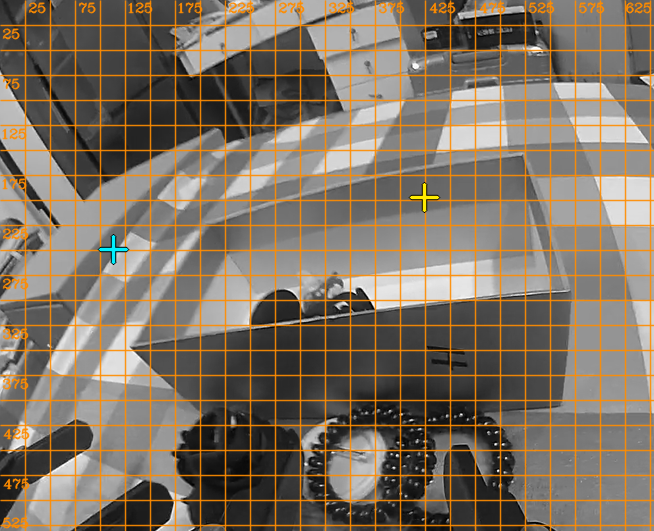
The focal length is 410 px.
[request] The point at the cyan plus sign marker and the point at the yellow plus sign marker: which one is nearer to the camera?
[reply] point at the yellow plus sign marker
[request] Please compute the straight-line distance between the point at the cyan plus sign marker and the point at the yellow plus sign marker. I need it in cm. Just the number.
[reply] 39.5
